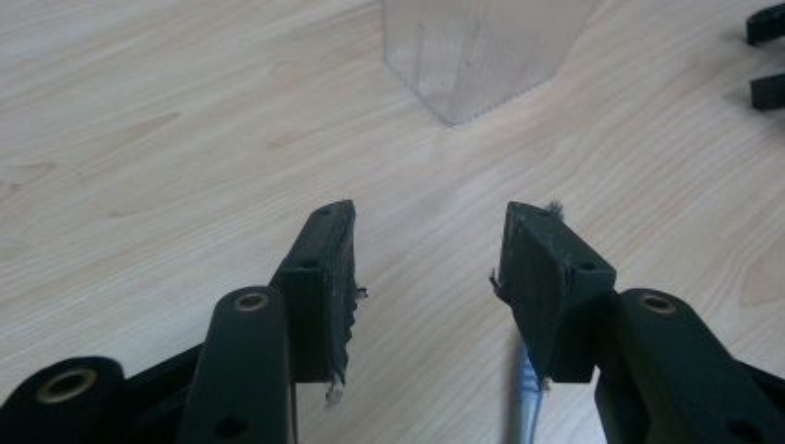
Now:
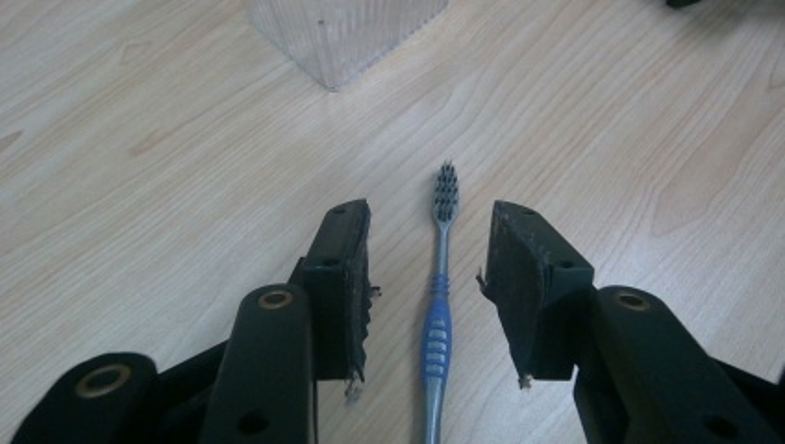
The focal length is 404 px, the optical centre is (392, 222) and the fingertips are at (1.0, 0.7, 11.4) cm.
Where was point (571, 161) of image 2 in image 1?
[662, 224]
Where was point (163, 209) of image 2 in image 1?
[289, 198]
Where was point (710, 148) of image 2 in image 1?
out of view
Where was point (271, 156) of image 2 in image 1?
[390, 170]
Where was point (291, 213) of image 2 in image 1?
[403, 222]
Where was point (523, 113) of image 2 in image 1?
[619, 175]
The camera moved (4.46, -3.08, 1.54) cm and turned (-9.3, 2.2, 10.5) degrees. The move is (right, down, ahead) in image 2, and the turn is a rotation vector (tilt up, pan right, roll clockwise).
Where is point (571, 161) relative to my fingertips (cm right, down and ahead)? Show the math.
Match in image 1: (662, 224)
Lens distortion: small
Without the rotation = (662, 224) rotated by (9.3, -2.2, -10.5) degrees = (636, 111)
Shift in x = 636 - 571 = 65 px
Pixels from centre = 636 - 392 = 244 px
Depth = (focal length * move right - pixels from centre * move ahead) / shift = (404 * 4.46 - 244 * 1.54) / 65 = (1801.84 - 375.76) / 65 = 1426.08 / 65 = 21.9 cm
Right of the camera = (x - centre x) * depth / focal length = (571 - 392) * 21.9 / 404 = 9.7 cm
Down from the camera = (y - centre y) * depth / focal length = (161 - 222) * 21.9 / 404 = -3.3 cm
From the fingertips = (right, down, depth) - fingertips = (9.7, -3.3, 21.9) - (1.0, 0.7, 11.4) = (8.7, -4.0, 10.5) cm
Between the fingers? no
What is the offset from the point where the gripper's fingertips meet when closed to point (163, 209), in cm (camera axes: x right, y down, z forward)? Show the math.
Match in image 1: (289, 198)
Lens distortion: small
Without the rotation = (289, 198) rotated by (9.3, -2.2, -10.5) degrees = (261, 152)
Shift in x = 261 - 163 = 98 px
Pixels from centre = 261 - 392 = -131 px
Depth = (focal length * move right - pixels from centre * move ahead) / shift = (404 * 4.46 - (-131) * 1.54) / 98 = (1801.84 - (-201.74)) / 98 = 2003.58 / 98 = 20.4 cm
Right of the camera = (x - centre x) * depth / focal length = (163 - 392) * 20.4 / 404 = -11.6 cm
Down from the camera = (y - centre y) * depth / focal length = (209 - 222) * 20.4 / 404 = -0.7 cm
From the fingertips = (right, down, depth) - fingertips = (-11.6, -0.7, 20.4) - (1.0, 0.7, 11.4) = (-12.6, -1.4, 9.0) cm
Between the fingers? no
